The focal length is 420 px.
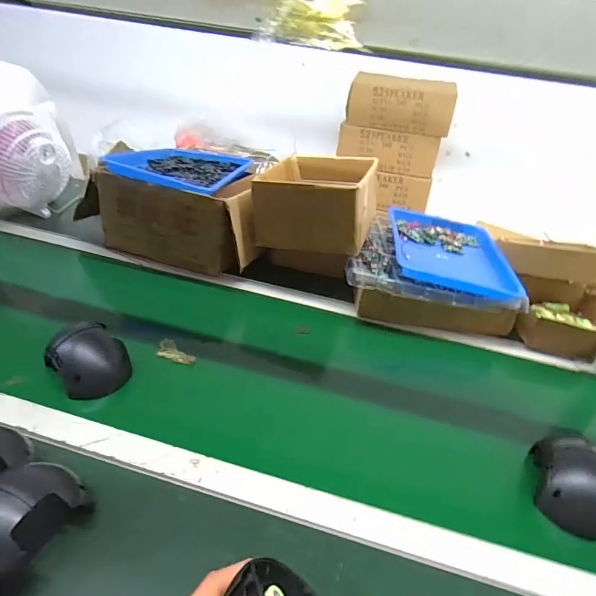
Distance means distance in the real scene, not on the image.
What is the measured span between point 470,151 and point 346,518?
2203 millimetres

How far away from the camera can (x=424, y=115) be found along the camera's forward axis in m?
1.89

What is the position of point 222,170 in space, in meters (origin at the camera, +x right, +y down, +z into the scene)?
(-0.186, -0.314, 1.038)

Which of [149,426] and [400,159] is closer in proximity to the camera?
[149,426]

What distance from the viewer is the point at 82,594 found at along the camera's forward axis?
382 mm

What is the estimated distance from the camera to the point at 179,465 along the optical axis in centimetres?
49.9

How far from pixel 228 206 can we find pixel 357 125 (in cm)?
136.8

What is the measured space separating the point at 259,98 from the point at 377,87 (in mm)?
695

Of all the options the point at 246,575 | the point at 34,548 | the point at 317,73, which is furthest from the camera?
the point at 317,73

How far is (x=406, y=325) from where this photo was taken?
83.8 cm

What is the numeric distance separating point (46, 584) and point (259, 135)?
2265 mm

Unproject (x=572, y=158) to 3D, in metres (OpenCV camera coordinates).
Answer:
(1.251, -0.635, 1.916)

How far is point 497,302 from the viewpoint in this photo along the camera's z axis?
0.79m

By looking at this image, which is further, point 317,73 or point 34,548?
point 317,73

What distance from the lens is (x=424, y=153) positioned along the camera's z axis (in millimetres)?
1959

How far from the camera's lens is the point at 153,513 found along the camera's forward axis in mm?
447

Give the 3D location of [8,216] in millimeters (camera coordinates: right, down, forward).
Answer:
(-721, -202, 1047)

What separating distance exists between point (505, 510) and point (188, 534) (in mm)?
457

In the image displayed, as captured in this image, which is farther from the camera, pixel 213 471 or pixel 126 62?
pixel 126 62

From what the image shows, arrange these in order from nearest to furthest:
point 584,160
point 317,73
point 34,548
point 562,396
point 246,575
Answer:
point 246,575 → point 34,548 → point 562,396 → point 584,160 → point 317,73

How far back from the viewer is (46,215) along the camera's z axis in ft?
3.45

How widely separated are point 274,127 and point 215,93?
0.35m

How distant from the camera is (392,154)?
1.99m
